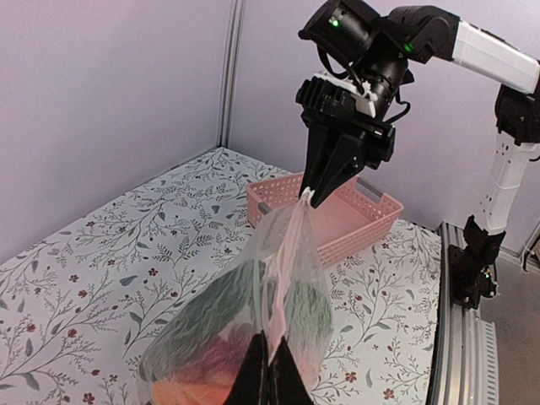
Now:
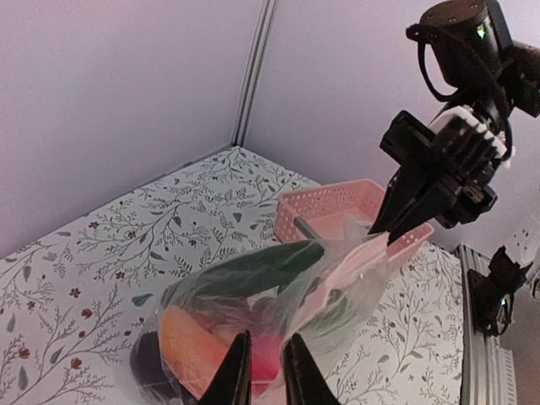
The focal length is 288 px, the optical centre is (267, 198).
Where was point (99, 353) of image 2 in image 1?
[90, 324]
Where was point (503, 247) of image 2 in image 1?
[472, 216]
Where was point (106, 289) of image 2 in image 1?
[99, 274]
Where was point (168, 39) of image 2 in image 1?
[141, 58]
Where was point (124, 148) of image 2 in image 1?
[113, 156]
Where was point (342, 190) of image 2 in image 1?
hidden
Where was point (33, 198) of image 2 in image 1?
[37, 204]
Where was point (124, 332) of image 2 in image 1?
[112, 306]
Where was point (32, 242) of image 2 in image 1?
[39, 242]
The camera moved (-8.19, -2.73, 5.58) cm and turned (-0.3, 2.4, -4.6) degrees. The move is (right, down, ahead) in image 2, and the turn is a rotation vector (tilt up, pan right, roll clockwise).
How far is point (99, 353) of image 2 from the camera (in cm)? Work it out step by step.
Match in image 1: (90, 324)
Lens distortion: too large to triangulate
Depth ≈ 27.1 cm
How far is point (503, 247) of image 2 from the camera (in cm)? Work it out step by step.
Match in image 1: (472, 216)
Lens distortion: too large to triangulate
Depth ≈ 43.1 cm
